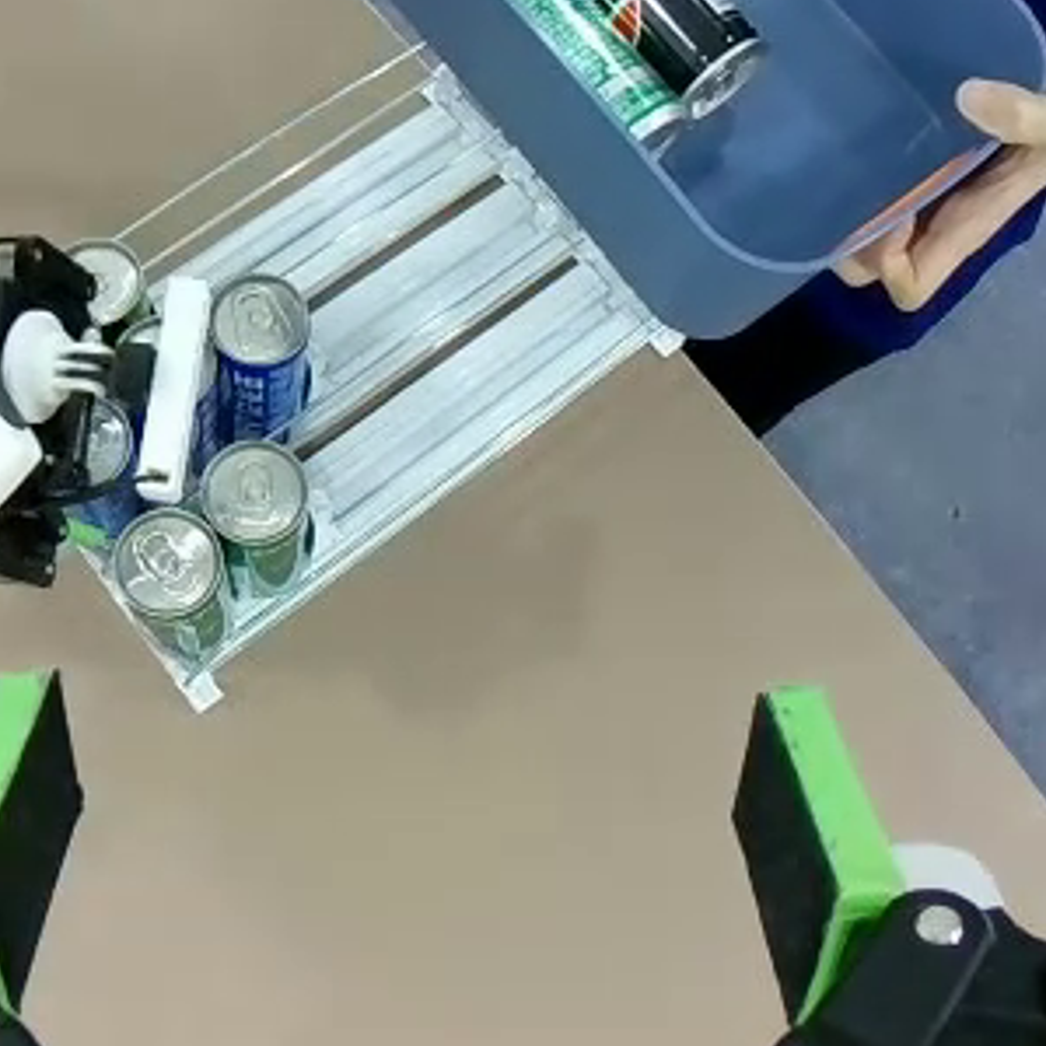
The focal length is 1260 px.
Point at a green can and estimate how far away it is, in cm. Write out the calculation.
Position in the image: (253, 484)
Endpoints: (222, 534), (305, 496)
Apparent span = √((305 - 222)² + (534 - 496)²) = 91 px
True span ≈ 4.3 cm
Depth = focal length × true span / apparent span = 1260 × 4.3 / 91 = 59.5 cm
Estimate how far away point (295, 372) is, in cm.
64.4
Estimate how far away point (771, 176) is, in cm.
55.5
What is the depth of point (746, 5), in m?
0.572
